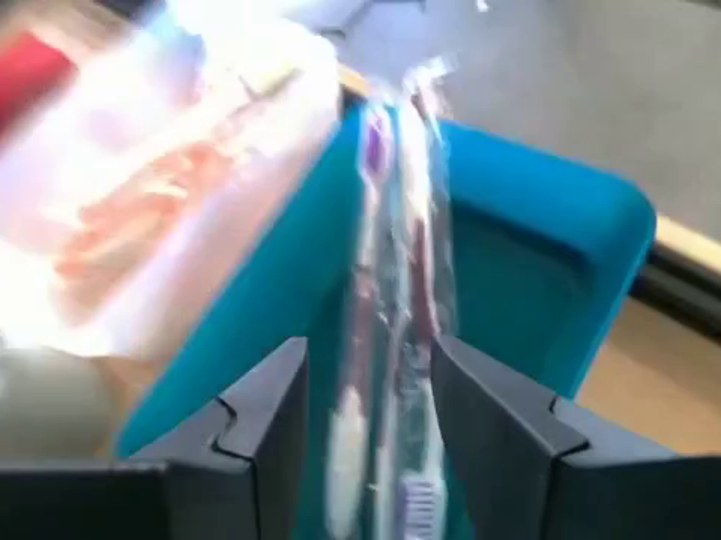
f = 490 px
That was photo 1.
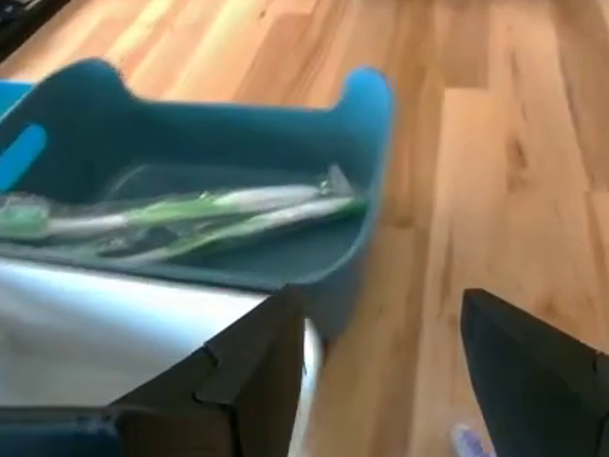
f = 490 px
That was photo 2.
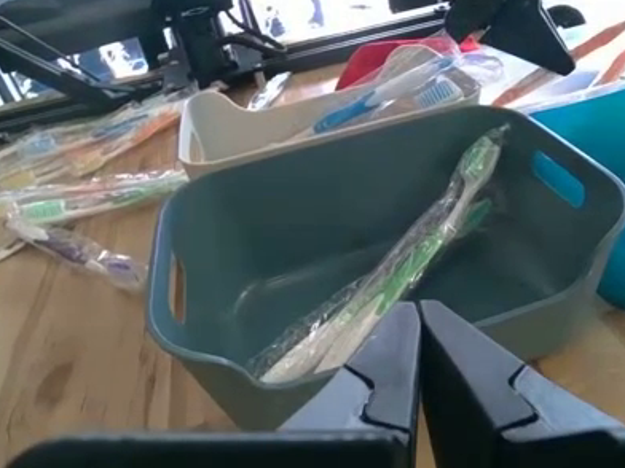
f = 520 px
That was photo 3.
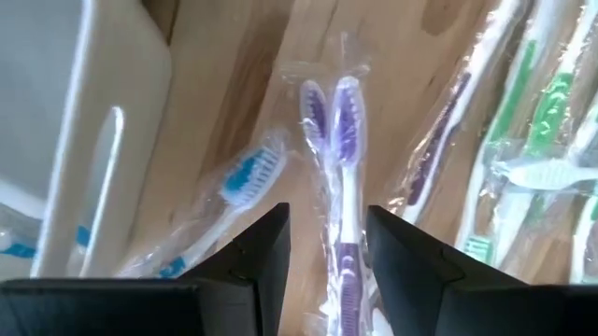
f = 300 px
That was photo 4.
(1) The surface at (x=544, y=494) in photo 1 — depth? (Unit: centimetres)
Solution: 6.3 centimeters
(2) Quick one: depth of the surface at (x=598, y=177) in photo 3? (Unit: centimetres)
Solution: 21.4 centimeters
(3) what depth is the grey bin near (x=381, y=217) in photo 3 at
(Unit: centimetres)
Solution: 32.0 centimeters
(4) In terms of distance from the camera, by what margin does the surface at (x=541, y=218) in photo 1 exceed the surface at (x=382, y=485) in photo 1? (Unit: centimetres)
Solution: 2.8 centimeters
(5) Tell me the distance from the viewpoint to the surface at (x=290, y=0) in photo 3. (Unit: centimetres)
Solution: 353.1 centimeters
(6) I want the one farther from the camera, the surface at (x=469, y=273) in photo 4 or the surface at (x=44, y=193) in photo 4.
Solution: the surface at (x=44, y=193) in photo 4
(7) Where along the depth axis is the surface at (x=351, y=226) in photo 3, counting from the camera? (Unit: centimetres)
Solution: 32.1 centimeters
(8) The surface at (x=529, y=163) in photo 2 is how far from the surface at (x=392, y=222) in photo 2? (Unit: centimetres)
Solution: 10.2 centimeters
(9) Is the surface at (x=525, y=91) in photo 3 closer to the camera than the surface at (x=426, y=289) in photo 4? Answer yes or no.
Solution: no
